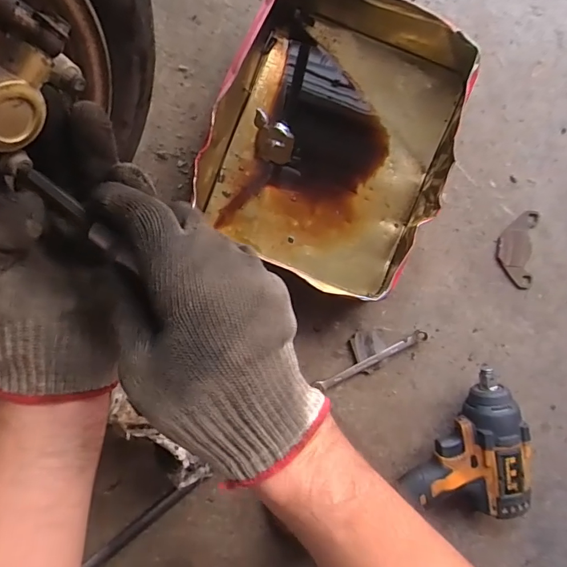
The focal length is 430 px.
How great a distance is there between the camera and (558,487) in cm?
49.7

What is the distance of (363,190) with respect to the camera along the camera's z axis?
466 millimetres

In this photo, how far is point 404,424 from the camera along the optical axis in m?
0.49

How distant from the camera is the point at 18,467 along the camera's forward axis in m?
0.24

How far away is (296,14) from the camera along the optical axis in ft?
1.47

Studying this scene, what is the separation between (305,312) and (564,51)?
0.40m

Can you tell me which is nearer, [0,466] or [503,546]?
[0,466]

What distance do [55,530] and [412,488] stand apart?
351 mm

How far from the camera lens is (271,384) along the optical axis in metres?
0.20

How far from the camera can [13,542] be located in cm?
23.2

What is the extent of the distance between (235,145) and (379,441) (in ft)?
1.19

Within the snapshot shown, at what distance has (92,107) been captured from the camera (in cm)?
22.3

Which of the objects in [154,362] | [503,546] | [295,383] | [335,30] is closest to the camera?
[154,362]

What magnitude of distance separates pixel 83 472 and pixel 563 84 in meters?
0.58

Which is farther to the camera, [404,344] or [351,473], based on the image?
[404,344]

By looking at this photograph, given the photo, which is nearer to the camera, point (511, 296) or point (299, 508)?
point (299, 508)

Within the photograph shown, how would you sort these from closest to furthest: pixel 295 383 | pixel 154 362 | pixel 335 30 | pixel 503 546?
pixel 154 362, pixel 295 383, pixel 335 30, pixel 503 546

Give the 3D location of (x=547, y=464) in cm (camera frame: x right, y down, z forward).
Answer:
(31.5, 21.6, 51.0)

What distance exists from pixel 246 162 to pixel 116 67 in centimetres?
15.6

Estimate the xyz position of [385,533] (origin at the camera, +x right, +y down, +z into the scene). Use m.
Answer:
(0.049, 0.121, 0.207)

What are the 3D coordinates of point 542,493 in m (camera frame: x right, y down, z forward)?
(0.299, 0.242, 0.493)

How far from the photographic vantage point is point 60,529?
24.5 centimetres

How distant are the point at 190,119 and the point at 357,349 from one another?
1.011 feet
